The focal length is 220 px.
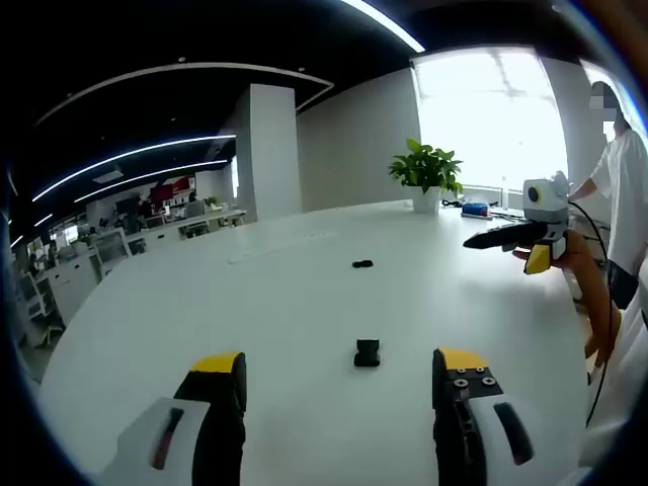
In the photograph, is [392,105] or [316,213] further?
[392,105]

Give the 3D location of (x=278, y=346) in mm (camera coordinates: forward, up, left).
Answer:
(186, -89, 52)

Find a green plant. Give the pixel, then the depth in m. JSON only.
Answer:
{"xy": [426, 167], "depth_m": 0.847}

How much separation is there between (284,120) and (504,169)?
2.70 m

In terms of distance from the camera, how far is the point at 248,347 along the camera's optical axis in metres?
0.18

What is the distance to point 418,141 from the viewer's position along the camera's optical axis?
2.04 meters

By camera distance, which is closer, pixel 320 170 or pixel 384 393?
pixel 384 393

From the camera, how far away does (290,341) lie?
194 mm

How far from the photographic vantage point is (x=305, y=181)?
3619mm

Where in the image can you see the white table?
(152,314)

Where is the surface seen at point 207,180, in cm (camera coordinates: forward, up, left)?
(493.8, 201.2, 349.8)

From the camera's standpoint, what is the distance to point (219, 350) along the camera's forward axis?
0.580ft

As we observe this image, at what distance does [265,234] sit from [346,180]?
8.181ft

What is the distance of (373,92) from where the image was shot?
2.21m

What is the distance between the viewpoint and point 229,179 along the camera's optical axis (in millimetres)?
4859

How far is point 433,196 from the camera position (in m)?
0.89

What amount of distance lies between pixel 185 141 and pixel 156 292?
15.753 ft

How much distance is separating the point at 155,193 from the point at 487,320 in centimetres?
522.2

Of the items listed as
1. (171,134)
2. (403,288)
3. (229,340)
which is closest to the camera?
(229,340)
